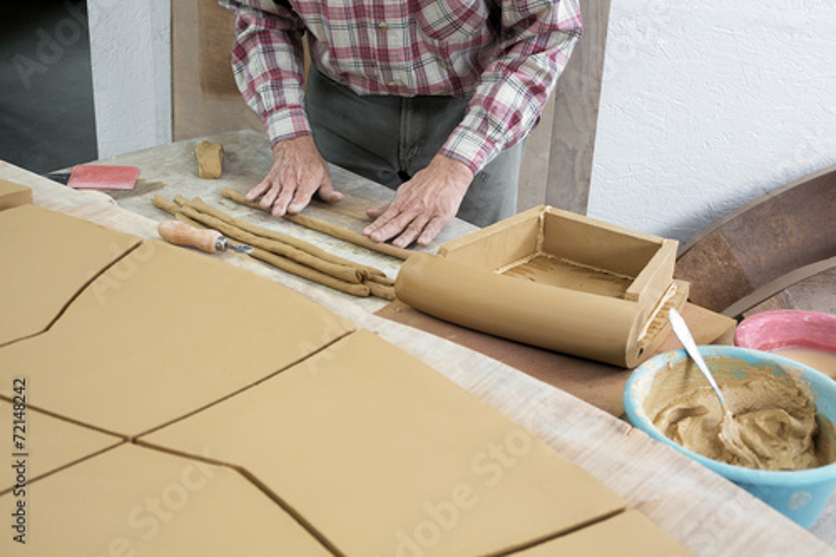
**Give me the longest visible dimension of the clay box form. Roughly is fine. Reply in plain English.**
A ruler laid along the clay box form would read about 36 centimeters.

**Estimate the true distance between the dark trousers at (405, 143) and the white plastic spatula at (728, 417). Roughly is fine. Reply in plain English.**
The vector from the dark trousers at (405, 143) to the white plastic spatula at (728, 417) has a length of 94 centimeters.

